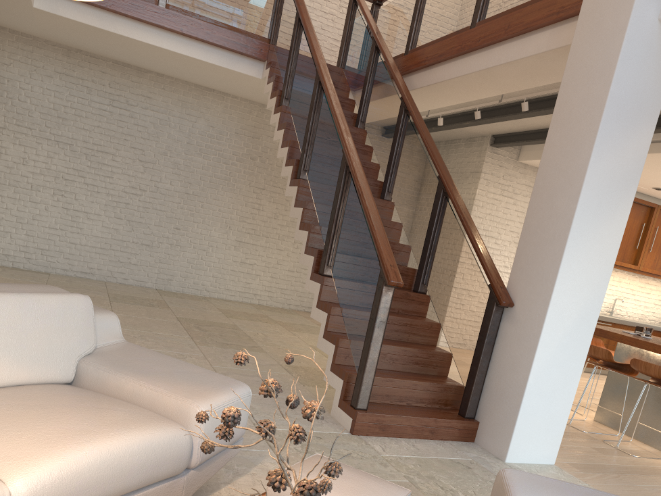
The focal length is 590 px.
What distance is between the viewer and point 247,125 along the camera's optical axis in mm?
8852

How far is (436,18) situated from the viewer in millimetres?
6423

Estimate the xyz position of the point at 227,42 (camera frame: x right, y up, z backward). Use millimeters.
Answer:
(-1163, 2264, -7163)

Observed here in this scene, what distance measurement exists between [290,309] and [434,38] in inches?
180

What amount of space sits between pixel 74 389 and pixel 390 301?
80.9 inches

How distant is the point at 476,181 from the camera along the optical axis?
28.4 ft

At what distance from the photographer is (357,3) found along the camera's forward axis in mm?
7500

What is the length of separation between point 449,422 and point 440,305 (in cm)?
107

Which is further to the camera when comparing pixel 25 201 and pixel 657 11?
pixel 25 201

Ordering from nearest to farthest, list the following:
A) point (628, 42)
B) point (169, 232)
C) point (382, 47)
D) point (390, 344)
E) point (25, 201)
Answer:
1. point (628, 42)
2. point (390, 344)
3. point (382, 47)
4. point (25, 201)
5. point (169, 232)

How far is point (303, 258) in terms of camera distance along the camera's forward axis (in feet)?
16.8

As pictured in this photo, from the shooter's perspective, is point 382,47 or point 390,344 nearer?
point 390,344

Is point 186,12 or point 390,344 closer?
point 390,344

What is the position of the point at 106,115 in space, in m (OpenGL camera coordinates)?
(-2.94, 1.70, -8.14)

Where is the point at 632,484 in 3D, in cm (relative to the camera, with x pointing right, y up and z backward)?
(209, -162, -386)

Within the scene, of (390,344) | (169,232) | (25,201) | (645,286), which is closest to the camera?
(390,344)

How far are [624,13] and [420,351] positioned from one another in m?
2.47

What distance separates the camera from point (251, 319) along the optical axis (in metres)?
7.60

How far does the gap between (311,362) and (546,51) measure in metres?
3.26

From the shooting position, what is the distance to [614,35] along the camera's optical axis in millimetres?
3834

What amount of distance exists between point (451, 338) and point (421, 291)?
24.9 inches

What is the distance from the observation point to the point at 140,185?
27.4 feet

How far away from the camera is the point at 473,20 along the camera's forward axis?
5706 millimetres
